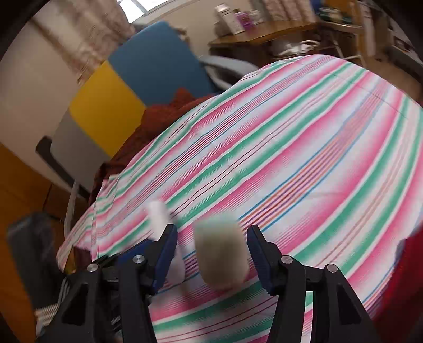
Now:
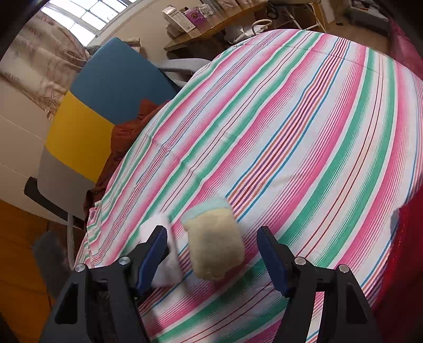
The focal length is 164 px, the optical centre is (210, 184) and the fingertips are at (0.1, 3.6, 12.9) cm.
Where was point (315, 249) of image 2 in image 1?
[334, 261]
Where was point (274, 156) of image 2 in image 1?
[313, 172]
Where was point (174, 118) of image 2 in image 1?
[218, 113]
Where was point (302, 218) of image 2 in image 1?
[329, 231]
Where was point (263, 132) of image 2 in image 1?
[306, 148]
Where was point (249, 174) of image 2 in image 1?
[289, 183]
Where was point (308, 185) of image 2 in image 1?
[339, 204]
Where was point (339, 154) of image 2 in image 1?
[367, 184]
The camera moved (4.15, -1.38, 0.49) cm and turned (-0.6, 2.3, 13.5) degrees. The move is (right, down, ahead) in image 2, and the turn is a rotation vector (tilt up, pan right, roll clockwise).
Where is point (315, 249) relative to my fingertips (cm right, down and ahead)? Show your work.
In image 1: (334, 261)
Lens distortion: too large to triangulate
Depth: about 11.4 cm
Right of the camera: about 9.2 cm
Down from the camera: about 5.8 cm
Offset = (right, down, depth) - fingertips = (9.2, 5.8, 11.4) - (0.1, 3.6, 12.9) = (9.1, 2.2, -1.5) cm
Between the fingers? no
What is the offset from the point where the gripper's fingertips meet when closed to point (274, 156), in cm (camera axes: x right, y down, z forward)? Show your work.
In image 1: (313, 172)
Lens distortion: too large to triangulate
Depth: about 17.1 cm
Right of the camera: about 7.1 cm
Down from the camera: about -3.1 cm
Offset = (right, down, depth) - fingertips = (7.1, -3.1, 17.1) - (0.1, 3.6, 12.9) = (7.0, -6.7, 4.2) cm
Between the fingers? no
